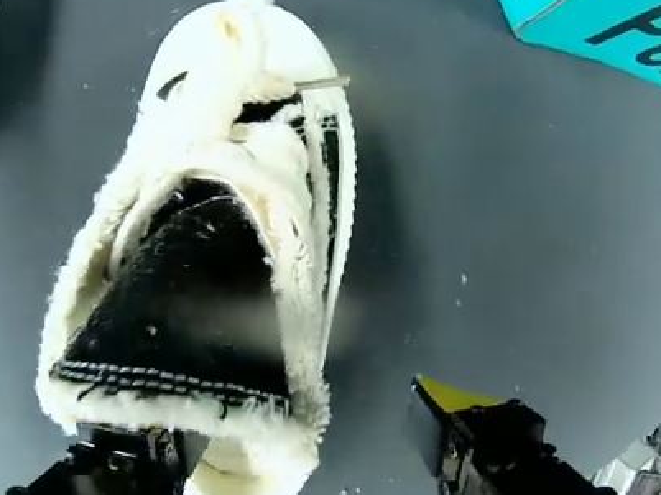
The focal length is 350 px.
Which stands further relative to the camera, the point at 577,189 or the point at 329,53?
the point at 577,189

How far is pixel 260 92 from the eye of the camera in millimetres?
100

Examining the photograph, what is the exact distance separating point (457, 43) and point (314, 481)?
0.292 m

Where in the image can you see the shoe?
(196,280)

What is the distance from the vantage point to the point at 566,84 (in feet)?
0.606

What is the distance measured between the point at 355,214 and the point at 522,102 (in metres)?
0.132

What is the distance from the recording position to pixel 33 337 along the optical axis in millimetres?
165

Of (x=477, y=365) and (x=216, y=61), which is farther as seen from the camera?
(x=477, y=365)

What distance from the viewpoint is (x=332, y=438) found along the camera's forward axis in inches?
7.50

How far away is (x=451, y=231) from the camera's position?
185mm

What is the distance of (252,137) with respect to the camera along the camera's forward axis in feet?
0.317

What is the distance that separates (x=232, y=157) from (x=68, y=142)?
150mm

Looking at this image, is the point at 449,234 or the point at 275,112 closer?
the point at 275,112

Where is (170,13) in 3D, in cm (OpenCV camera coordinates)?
(-9.2, -13.9, 15.5)

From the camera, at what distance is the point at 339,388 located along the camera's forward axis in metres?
0.187

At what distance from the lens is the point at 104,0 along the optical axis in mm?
147

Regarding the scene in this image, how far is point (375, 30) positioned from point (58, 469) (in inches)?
8.95

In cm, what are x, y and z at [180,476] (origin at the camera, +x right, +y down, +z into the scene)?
(-4.1, 6.2, 7.4)
